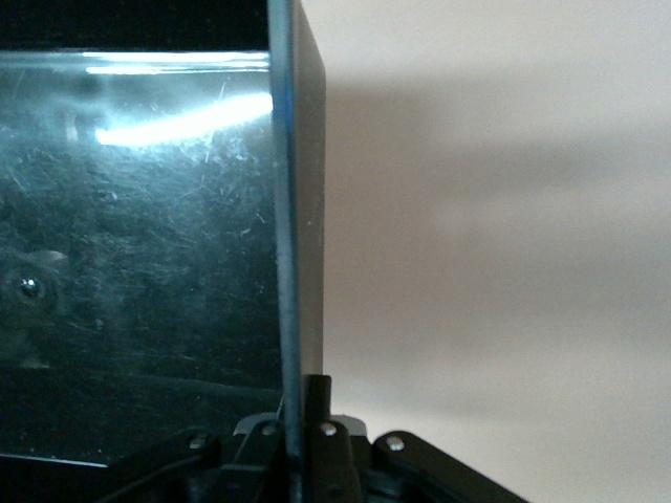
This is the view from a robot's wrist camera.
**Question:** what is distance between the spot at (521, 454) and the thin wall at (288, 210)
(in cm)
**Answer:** 33.7 cm.

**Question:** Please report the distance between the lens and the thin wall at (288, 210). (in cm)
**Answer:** 9.2 cm.

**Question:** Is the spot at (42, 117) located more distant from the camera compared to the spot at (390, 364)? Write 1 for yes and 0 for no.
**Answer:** 0

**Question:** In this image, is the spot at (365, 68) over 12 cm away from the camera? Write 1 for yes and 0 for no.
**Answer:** 1

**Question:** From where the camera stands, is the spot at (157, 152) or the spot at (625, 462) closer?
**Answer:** The spot at (157, 152).

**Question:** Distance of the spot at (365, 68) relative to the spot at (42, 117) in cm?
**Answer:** 18.4 cm.

